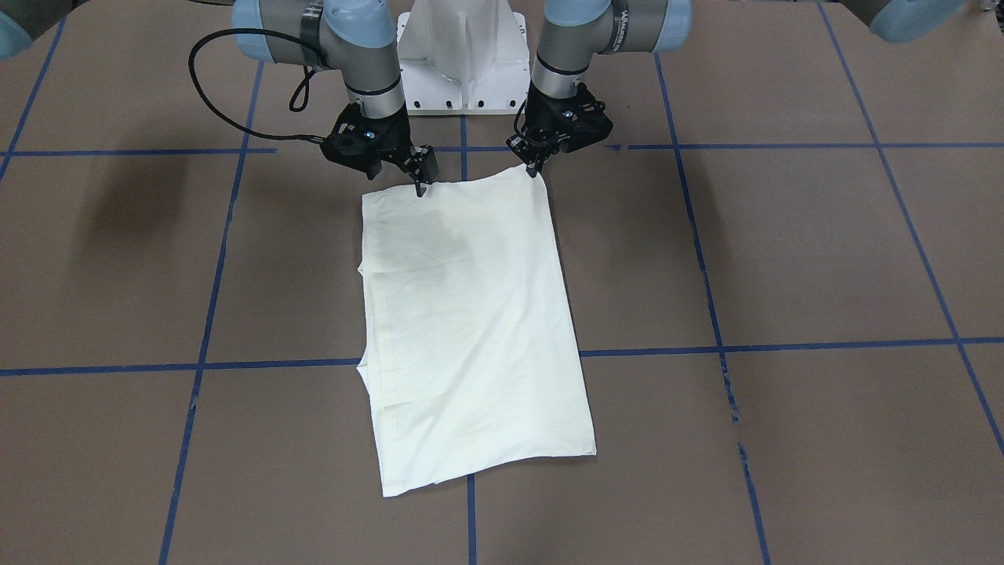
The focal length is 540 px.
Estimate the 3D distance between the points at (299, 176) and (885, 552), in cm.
107.5
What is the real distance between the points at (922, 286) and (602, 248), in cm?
55.2
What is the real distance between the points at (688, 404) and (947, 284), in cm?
52.4
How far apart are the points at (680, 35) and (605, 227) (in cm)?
32.9
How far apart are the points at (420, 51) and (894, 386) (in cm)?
99.7
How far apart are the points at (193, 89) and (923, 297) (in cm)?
136.3
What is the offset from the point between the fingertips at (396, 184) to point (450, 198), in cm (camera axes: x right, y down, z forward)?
8.7, 1.7, 2.9
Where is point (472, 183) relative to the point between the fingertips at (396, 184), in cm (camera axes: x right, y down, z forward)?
12.4, -1.2, 4.7
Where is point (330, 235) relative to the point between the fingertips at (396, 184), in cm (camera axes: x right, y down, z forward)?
-11.5, 8.3, 1.8
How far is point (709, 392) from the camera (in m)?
0.83
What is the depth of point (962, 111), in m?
1.10
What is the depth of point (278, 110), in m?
1.01
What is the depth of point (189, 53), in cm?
108.4
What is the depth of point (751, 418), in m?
0.81
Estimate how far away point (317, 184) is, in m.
0.96
